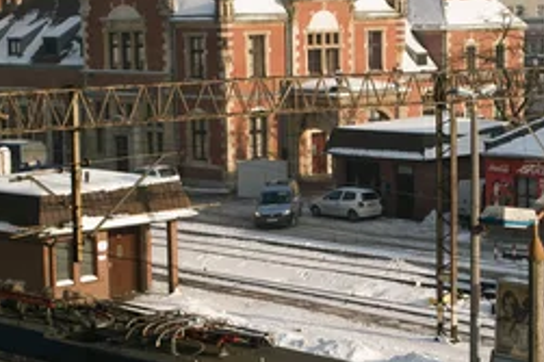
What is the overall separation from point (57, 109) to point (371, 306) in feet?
124

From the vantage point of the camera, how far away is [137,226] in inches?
1678

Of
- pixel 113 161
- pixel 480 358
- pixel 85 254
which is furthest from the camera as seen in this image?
pixel 113 161

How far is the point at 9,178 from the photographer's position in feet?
144

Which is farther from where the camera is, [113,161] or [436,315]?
[113,161]

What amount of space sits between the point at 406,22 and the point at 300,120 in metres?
12.1

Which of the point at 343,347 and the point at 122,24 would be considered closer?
the point at 343,347

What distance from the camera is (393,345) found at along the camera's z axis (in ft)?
114

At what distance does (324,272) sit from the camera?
45.9m

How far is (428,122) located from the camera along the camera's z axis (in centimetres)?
6243

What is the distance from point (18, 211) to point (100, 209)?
7.68 feet

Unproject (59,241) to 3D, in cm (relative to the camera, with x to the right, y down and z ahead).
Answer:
(-604, 174, 4043)

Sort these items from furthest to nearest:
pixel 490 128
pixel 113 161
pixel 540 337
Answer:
1. pixel 113 161
2. pixel 490 128
3. pixel 540 337

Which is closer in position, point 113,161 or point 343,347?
point 343,347

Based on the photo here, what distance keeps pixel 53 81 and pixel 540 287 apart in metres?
65.5

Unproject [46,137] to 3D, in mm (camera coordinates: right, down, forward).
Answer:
(-12333, -2356, 78069)

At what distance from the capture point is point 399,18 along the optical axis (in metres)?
74.3

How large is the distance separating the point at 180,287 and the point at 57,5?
39857mm

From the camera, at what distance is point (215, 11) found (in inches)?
2609

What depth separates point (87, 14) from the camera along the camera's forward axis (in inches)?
2856

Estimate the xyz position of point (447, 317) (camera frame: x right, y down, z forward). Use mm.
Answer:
(4857, 3776, 38637)

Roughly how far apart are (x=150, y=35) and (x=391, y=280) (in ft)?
95.2

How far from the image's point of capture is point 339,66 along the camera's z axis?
71.1 meters
